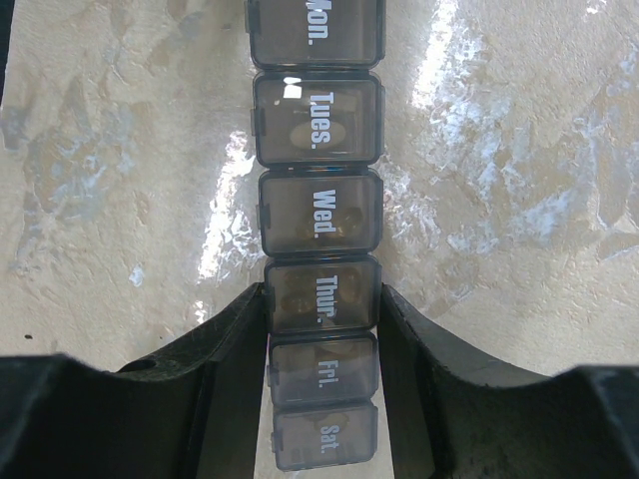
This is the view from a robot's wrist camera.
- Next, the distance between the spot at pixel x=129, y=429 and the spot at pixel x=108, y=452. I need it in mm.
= 4
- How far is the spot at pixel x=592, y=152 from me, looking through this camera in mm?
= 165
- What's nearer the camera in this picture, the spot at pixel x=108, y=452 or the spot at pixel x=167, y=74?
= spot at pixel x=108, y=452
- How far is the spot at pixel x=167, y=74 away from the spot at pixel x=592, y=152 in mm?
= 182
